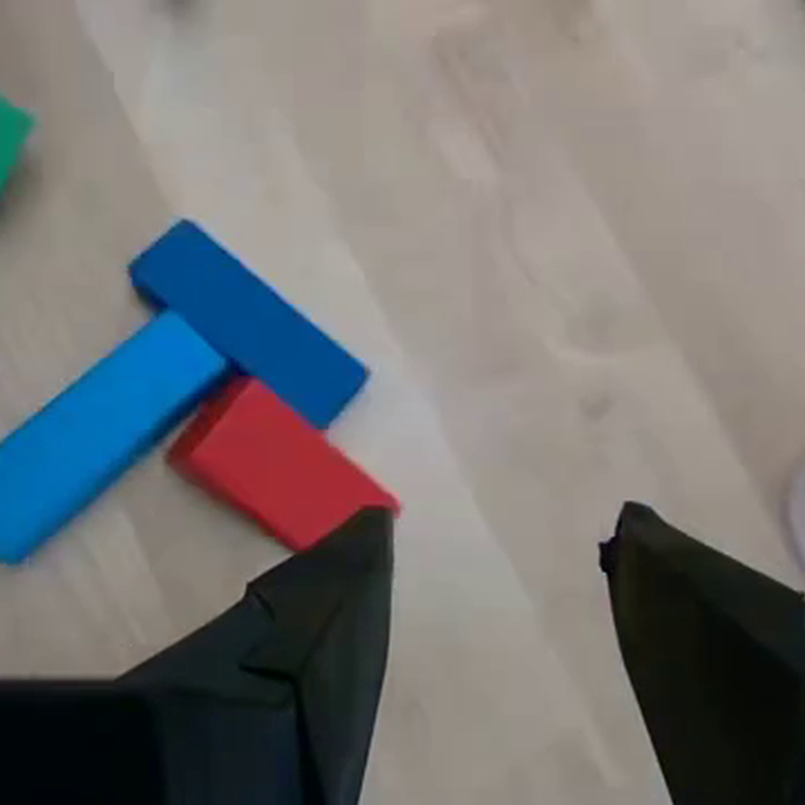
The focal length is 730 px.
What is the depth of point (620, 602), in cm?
9.9
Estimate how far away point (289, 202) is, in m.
0.236
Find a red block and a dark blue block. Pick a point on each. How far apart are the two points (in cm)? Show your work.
Red block: pixel (280, 472), depth ≈ 19.6 cm
Dark blue block: pixel (247, 318), depth ≈ 20.8 cm
Difference across the image ≈ 4.5 cm
Depth difference = 20.8 − 19.6 = 1.2 cm
Total distance = √(difference across the image² + depth difference²) = √(4.5² + 1.2²) = 4.7 cm
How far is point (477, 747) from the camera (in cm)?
20.8
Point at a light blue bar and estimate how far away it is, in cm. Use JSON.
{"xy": [83, 439], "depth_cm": 18.8}
